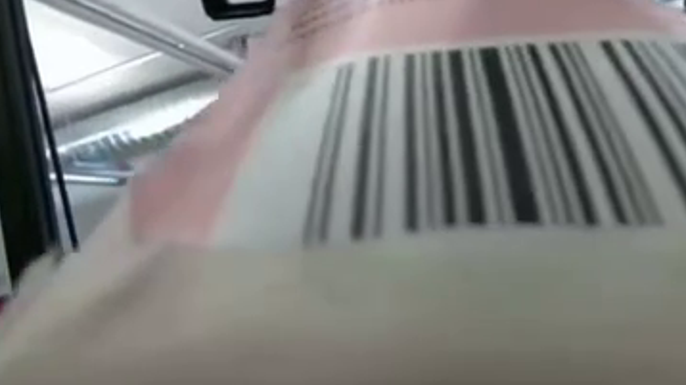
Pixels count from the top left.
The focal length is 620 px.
At what distance from the camera does the surface at 41,127 appear?
(a) 0.30 m (b) 0.57 m
b
From where this photo was taken, how far away is the surface at 52,221?
(a) 0.87 m (b) 0.55 m
b
From the camera, how far is the surface at 158,58?
(a) 4.49 m (b) 6.47 m
a
